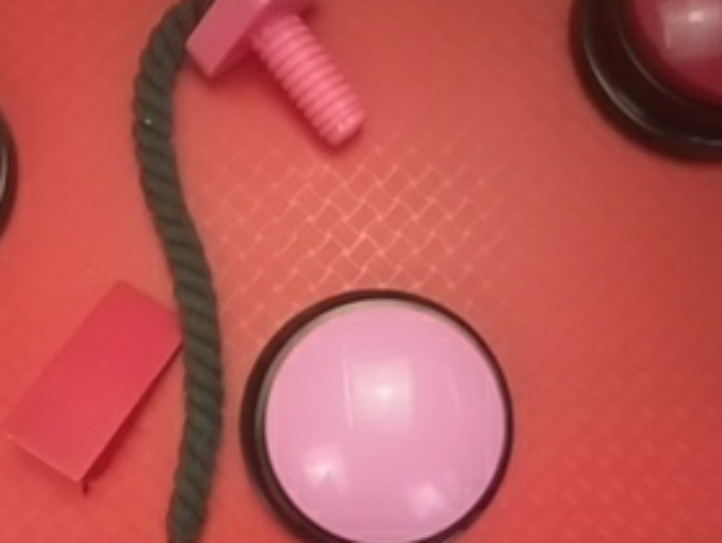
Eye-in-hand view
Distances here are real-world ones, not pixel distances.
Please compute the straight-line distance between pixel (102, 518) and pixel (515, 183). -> 18.1 centimeters.
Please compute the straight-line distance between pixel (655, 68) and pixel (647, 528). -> 14.9 centimeters.
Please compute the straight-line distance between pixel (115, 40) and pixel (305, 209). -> 9.0 centimeters.
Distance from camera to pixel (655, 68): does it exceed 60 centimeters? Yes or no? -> No.
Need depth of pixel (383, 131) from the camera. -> 30.7 centimeters.
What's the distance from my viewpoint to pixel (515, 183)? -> 30.7 centimeters.
